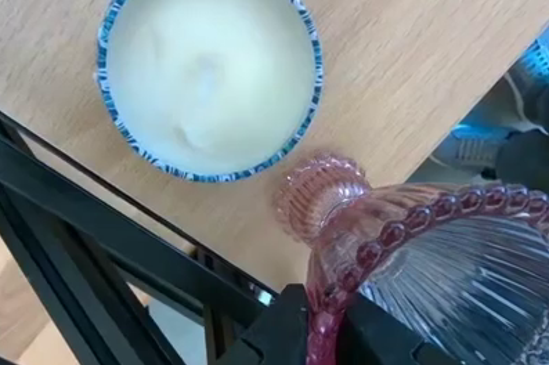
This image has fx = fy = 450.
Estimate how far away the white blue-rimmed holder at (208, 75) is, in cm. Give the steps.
Physical span ≈ 5.9 cm
Opposite edges: (97, 77), (322, 77)
Span in the image = 322 - 97 = 225 px
Distance from the camera = focal length · physical span / span in the image = 450 · 5.9 / 225 = 11.8 cm
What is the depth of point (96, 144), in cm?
15.4
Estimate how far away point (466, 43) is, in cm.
16.4
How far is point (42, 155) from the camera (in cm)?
15.2
